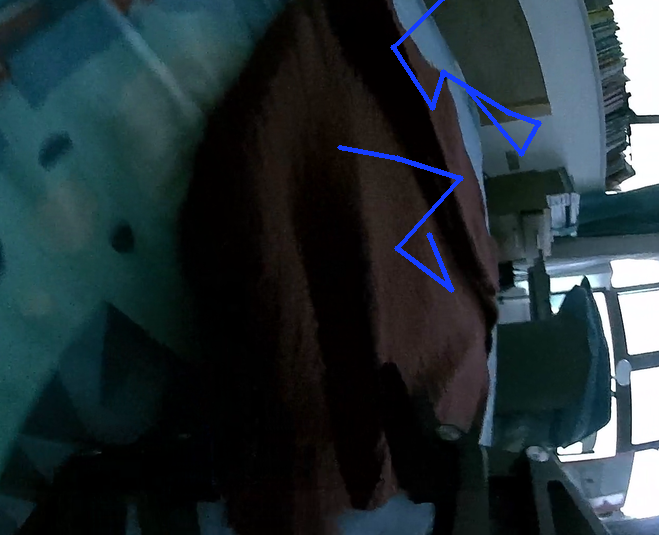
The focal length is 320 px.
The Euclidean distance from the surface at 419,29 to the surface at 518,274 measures 1.77 m.
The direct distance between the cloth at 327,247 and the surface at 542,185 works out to 2.27 m.
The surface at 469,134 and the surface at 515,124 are 0.78 m apart.
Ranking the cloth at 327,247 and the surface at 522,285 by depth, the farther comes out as the surface at 522,285.
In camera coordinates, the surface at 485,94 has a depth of 1.53 m.
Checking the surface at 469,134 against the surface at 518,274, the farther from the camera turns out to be the surface at 518,274.
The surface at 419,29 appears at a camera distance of 0.84 m.
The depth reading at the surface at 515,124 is 1.67 m.
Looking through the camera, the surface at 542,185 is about 1.78 m away.
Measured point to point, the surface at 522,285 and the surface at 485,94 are 1.37 m apart.
